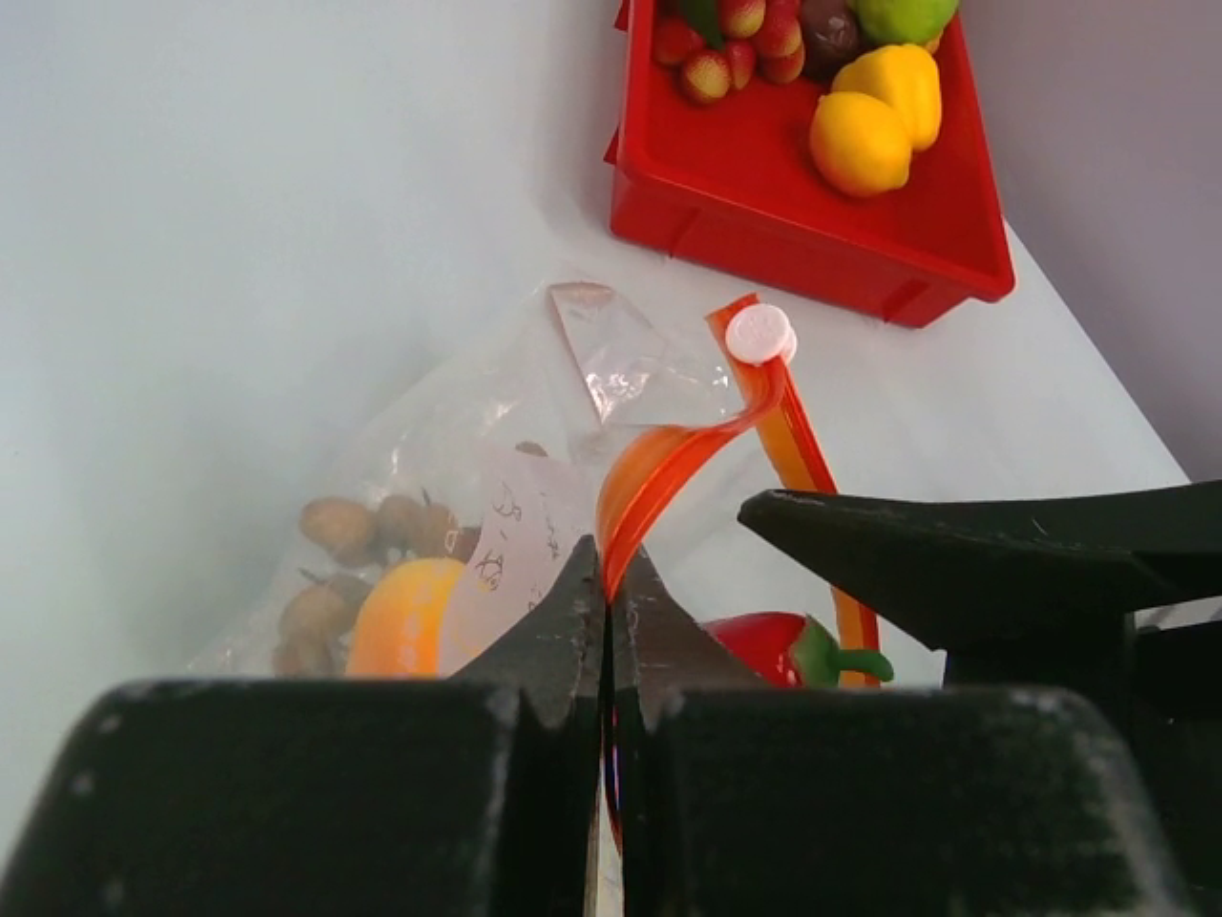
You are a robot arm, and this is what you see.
Listing them right to left as the camera sees them, which should I name first, the red chili at <787, 648> or the brown nut at <337, 524>? -> the red chili
Panning which way, right or left, would carry the brown nut at <337, 524> out of view before it ever reaches the centre? -> right
